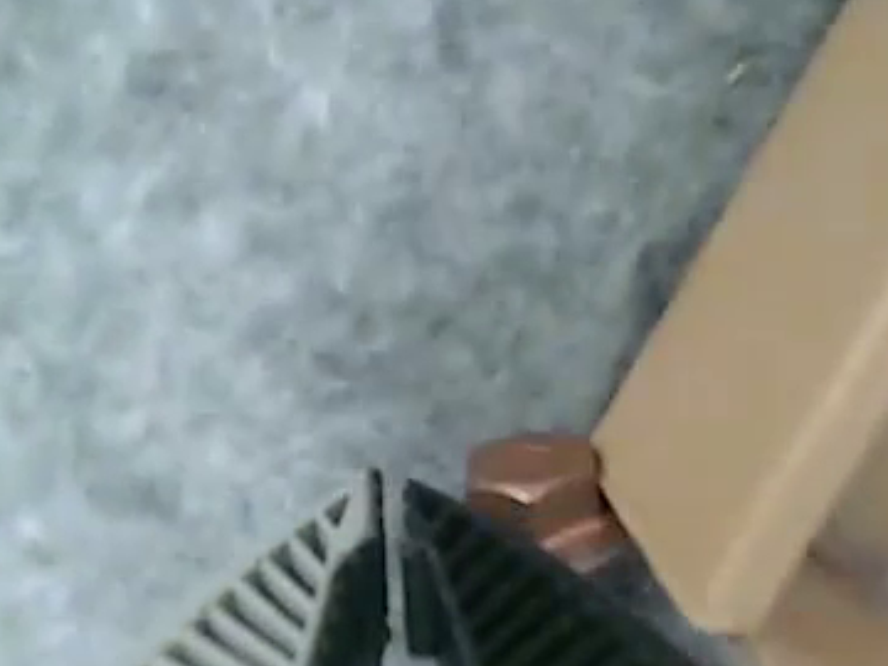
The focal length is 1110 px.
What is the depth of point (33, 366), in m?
0.117
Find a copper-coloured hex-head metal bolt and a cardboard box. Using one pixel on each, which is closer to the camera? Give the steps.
Copper-coloured hex-head metal bolt: pixel (529, 479), depth: about 11.3 cm
Cardboard box: pixel (874, 361), depth: about 8.0 cm
Comparison: 8.0 < 11.3
Closer: cardboard box
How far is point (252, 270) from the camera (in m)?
0.117
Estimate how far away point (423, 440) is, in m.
0.123
